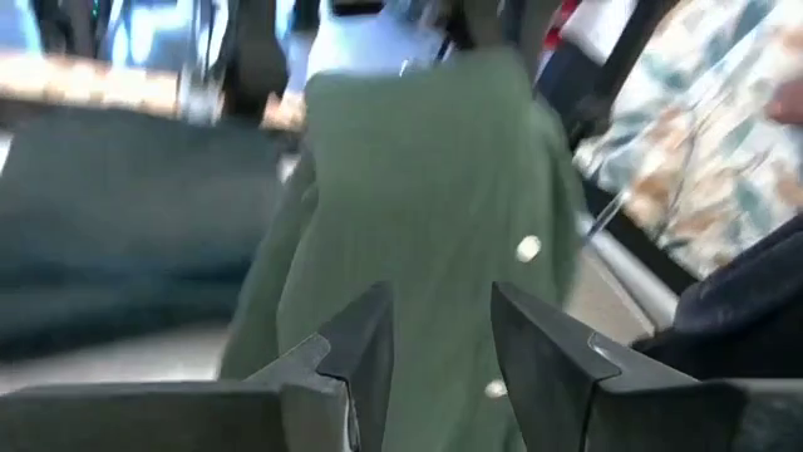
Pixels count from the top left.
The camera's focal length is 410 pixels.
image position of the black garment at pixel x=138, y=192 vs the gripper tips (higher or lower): Higher.
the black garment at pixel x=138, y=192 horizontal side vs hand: Left.
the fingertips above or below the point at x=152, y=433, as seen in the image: Above.
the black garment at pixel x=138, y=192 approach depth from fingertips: 0.274 m.
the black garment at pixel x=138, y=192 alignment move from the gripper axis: 0.264 m left; 0.041 m down.
